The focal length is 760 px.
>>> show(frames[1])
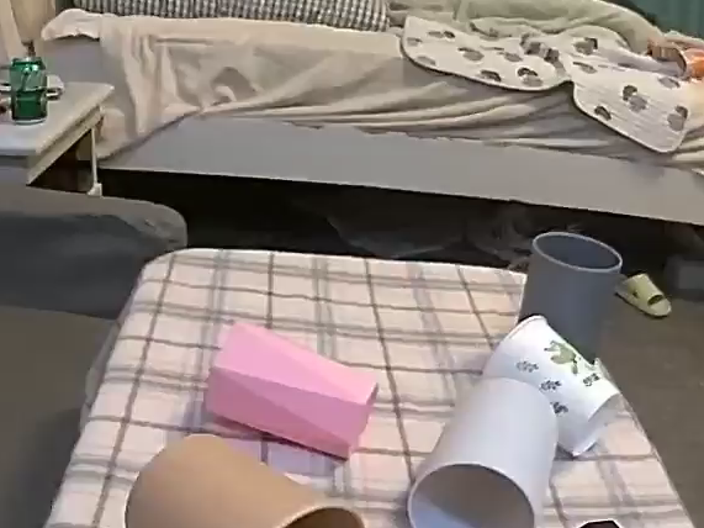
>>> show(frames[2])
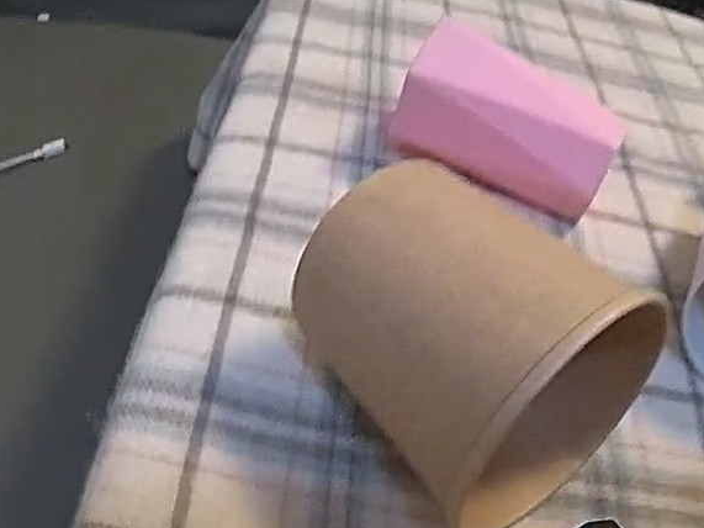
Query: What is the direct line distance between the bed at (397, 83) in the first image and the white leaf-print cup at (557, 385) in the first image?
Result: ~130.2 cm
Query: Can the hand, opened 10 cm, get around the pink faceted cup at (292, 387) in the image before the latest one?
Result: yes
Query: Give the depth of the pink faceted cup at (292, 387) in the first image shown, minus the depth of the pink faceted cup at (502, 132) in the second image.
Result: 15.7 cm
